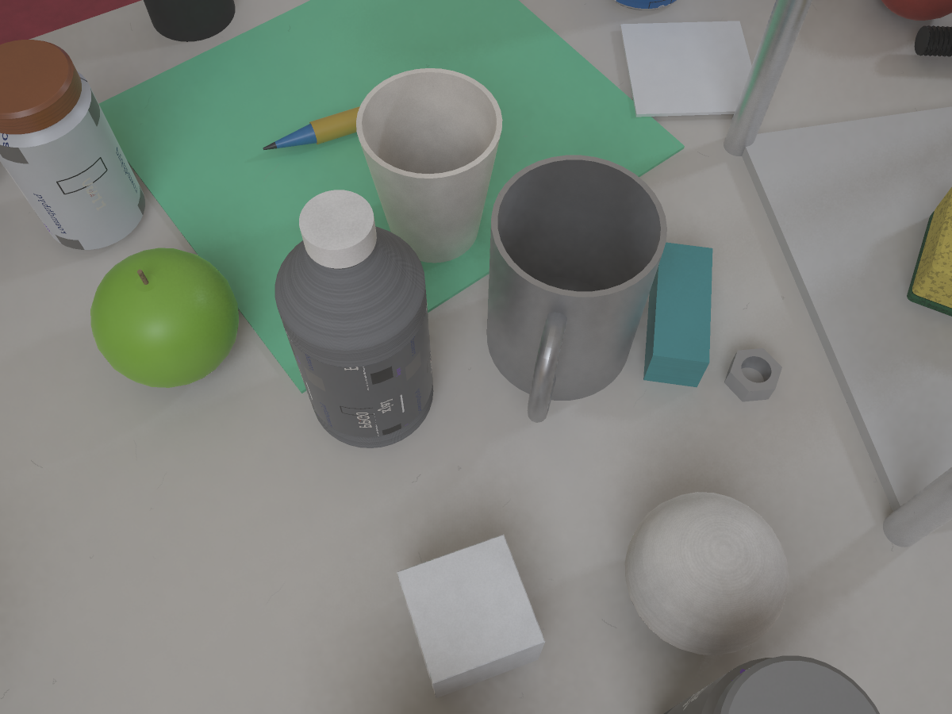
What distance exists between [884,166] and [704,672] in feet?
1.120

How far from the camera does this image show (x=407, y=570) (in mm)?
406

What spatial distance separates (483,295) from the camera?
531 mm

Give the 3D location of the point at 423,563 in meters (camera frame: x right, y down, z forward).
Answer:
(-0.024, 0.094, 0.407)

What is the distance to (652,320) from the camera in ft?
1.641

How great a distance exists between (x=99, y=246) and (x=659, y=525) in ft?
1.199

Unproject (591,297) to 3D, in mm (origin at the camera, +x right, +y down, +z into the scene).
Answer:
(52, -27, 403)

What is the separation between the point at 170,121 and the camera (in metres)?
0.590

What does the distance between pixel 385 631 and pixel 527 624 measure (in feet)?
0.266

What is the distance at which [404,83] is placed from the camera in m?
0.489

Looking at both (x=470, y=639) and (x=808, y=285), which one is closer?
(x=470, y=639)

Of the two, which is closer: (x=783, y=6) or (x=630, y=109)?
(x=783, y=6)

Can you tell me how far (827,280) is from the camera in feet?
1.729

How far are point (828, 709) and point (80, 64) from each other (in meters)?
0.599

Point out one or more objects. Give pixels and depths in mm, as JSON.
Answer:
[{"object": "block", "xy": [470, 615], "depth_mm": 396}, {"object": "jar", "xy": [63, 148], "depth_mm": 467}]

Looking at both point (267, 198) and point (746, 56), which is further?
point (746, 56)

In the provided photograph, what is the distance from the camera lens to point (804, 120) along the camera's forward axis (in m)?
0.599

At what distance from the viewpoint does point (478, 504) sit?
18.46 inches
